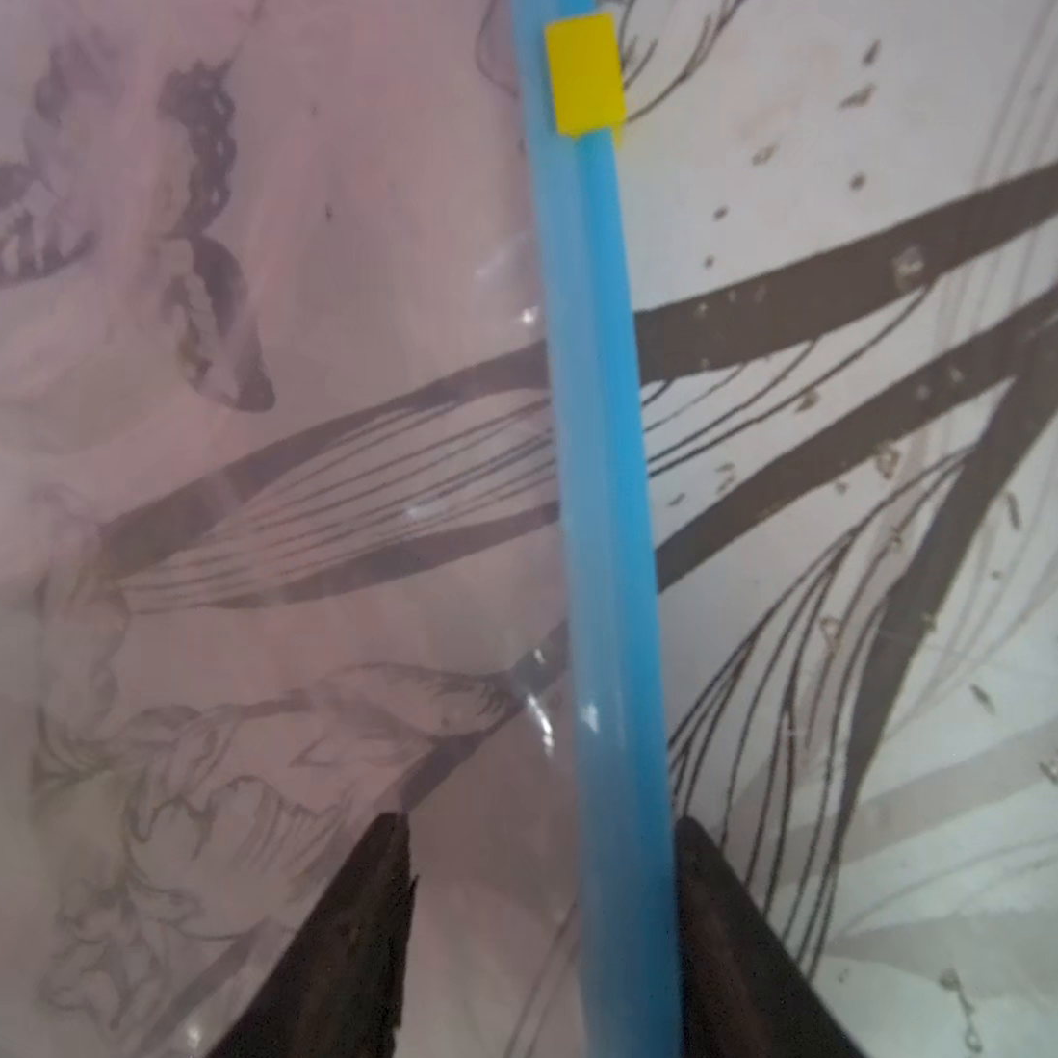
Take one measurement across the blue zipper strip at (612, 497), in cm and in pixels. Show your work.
True span: about 1.3 cm
Opposite edges: (560, 501), (647, 495)
Apparent span = sqrt((647 - 560)^2 + (501 - 495)^2) = 87 px
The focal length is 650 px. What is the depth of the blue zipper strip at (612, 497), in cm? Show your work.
Depth = focal length * true span / apparent span = 650 * 1.3 / 87 = 9.7 cm
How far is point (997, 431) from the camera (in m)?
0.081
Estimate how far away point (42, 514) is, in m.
0.130
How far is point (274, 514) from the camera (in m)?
0.114
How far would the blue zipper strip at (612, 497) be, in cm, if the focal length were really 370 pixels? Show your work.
Depth = focal length * true span / apparent span = 370 * 1.3 / 87 = 5.5 cm
